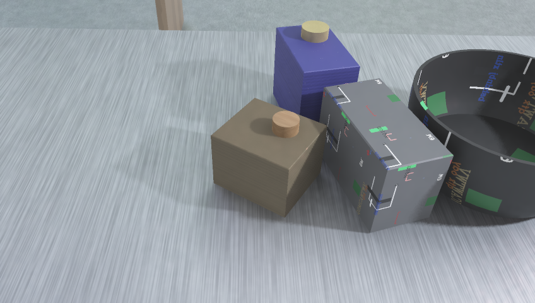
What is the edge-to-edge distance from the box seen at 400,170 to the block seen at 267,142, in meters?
0.008
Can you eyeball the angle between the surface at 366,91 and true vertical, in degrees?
90
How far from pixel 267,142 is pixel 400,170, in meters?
0.085
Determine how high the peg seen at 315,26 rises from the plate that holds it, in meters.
0.009
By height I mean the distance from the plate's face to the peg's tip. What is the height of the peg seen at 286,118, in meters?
0.009
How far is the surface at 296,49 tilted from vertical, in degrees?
90
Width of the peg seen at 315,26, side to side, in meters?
0.022
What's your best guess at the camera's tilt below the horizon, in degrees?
41
